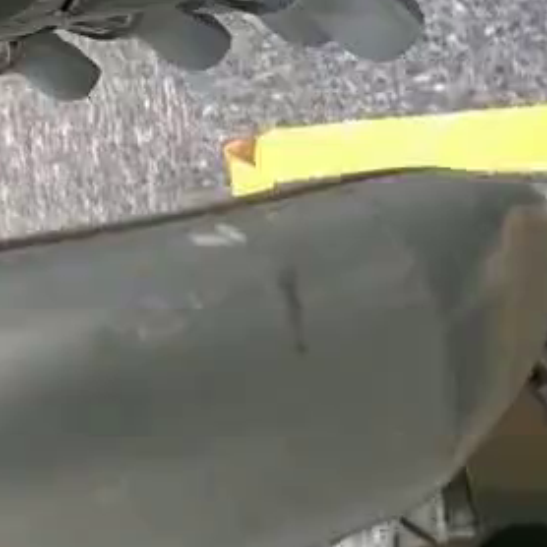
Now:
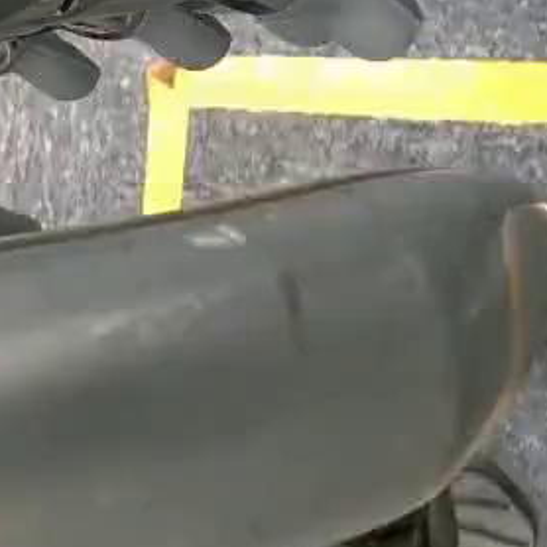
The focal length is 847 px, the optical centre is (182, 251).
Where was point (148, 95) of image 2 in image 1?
[229, 175]
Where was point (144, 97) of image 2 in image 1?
[225, 177]
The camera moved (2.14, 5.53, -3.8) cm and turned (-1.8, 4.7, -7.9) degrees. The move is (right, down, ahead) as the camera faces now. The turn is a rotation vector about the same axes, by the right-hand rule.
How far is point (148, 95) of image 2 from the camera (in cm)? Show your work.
In image 1: (229, 175)
Lens distortion: small
With the camera's turn undone = (229, 175) rotated by (1.8, -4.7, 7.9) degrees = (172, 151)
Shift in y = 151 - 95 = 56 px
Pixels from centre = 151 - 251 = -100 px
Depth = (focal length × move down - pixels from centre × move ahead) / shift = (847 × 5.53 - (-100) × (-3.8)) / 56 = (4683.91 - 380) / 56 = 4303.91 / 56 = 76.9 cm
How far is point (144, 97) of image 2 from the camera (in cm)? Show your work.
In image 1: (225, 177)
Lens distortion: small
With the camera's turn undone = (225, 177) rotated by (1.8, -4.7, 7.9) degrees = (167, 152)
Shift in y = 152 - 97 = 55 px
Pixels from centre = 152 - 251 = -99 px
Depth = (focal length × move down - pixels from centre × move ahead) / shift = (847 × 5.53 - (-99) × (-3.8)) / 55 = (4683.91 - 376.2) / 55 = 4307.71 / 55 = 78.3 cm
